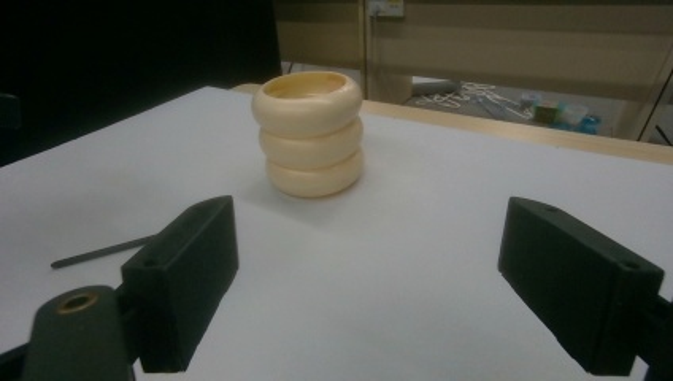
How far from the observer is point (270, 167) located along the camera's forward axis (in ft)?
1.124

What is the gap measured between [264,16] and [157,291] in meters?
0.824

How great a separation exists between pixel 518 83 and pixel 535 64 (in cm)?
10.3

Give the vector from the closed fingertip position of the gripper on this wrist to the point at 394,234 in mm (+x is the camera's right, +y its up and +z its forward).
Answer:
(41, -31, 180)

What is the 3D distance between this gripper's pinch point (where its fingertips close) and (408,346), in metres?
0.137

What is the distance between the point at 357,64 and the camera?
1.693 meters

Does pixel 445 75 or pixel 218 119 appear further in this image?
pixel 445 75

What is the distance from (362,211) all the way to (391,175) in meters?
0.068

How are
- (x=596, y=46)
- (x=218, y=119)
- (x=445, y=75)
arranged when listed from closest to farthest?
(x=218, y=119), (x=596, y=46), (x=445, y=75)

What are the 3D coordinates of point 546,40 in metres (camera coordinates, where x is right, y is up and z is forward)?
(0.834, 0.592, 1.355)

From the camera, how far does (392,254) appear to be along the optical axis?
0.897ft

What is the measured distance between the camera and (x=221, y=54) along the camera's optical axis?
0.713 meters

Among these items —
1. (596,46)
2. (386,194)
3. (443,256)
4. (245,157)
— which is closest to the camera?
(443,256)

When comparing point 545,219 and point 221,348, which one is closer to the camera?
point 545,219

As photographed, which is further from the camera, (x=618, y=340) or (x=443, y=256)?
(x=443, y=256)

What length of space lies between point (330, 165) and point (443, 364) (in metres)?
0.187

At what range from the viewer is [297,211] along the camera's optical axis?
0.325m

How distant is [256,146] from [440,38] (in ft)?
4.605

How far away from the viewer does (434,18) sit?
4.952 feet

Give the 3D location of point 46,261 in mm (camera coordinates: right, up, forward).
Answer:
(-248, -61, 293)

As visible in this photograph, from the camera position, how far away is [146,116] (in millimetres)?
546

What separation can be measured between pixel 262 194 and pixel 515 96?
7.895 ft

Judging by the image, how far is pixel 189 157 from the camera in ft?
1.397

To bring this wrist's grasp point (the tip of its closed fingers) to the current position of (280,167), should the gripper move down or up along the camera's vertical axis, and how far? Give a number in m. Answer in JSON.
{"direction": "up", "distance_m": 0.028}

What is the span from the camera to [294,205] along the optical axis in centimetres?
33.5

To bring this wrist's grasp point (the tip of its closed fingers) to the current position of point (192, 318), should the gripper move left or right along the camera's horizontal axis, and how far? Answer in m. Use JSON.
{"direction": "left", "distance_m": 0.040}

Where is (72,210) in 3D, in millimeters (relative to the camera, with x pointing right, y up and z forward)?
(-272, -21, 352)
